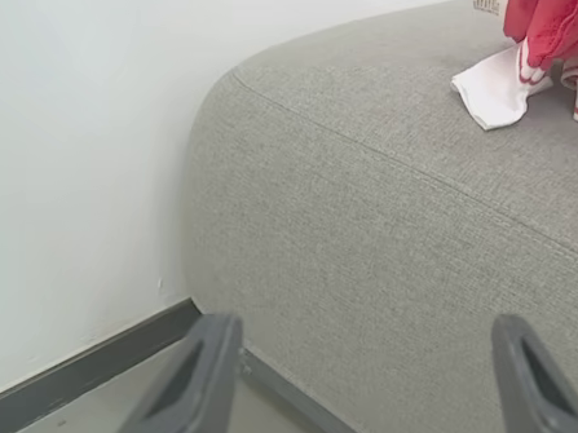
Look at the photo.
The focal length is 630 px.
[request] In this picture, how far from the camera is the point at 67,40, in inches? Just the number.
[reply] 20.2
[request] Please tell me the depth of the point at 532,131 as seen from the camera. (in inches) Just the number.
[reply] 16.2
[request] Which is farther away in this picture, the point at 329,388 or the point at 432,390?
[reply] point at 329,388
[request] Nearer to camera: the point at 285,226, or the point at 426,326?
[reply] point at 426,326
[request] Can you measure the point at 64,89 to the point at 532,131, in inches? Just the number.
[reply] 14.0
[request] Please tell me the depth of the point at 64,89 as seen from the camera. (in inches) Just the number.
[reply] 20.7
